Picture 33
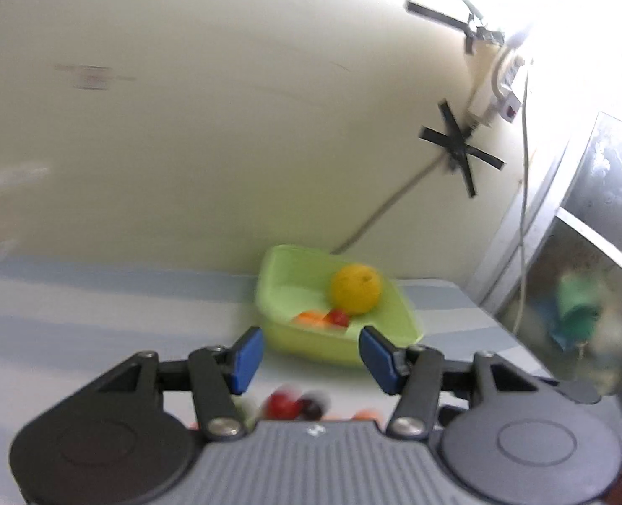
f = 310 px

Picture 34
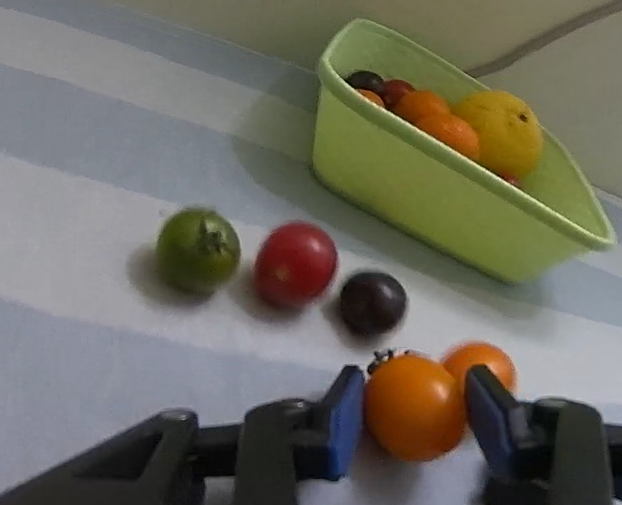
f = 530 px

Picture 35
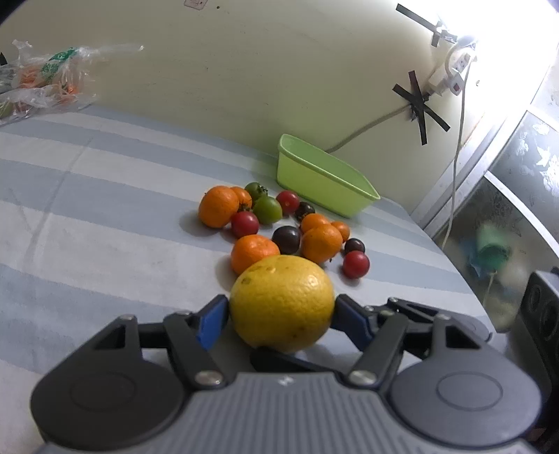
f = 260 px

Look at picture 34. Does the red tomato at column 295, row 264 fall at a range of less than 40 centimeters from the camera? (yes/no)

Yes

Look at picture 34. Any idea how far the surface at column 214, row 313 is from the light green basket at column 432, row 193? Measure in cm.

11.4 centimeters

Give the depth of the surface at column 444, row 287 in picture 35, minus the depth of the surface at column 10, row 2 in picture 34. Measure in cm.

15.3 centimeters

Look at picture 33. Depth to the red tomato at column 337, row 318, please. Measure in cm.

35.1 centimeters

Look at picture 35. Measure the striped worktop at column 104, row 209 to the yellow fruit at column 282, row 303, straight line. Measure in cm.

16.8 centimeters

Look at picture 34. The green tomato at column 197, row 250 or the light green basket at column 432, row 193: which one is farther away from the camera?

The light green basket

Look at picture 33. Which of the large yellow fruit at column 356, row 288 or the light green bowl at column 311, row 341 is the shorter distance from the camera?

The light green bowl

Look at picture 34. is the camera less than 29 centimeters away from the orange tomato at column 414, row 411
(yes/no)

Yes

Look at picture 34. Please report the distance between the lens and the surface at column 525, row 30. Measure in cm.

36.0 centimeters

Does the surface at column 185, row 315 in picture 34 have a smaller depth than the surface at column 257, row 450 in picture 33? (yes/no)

No

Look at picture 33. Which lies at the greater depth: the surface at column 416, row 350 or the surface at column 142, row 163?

The surface at column 142, row 163

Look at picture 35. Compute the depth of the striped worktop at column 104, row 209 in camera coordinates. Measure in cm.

17.9 centimeters

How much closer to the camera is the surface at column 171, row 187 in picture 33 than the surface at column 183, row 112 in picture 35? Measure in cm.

7.1 centimeters

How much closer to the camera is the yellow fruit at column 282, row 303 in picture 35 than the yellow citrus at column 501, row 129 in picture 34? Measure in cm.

17.4 centimeters

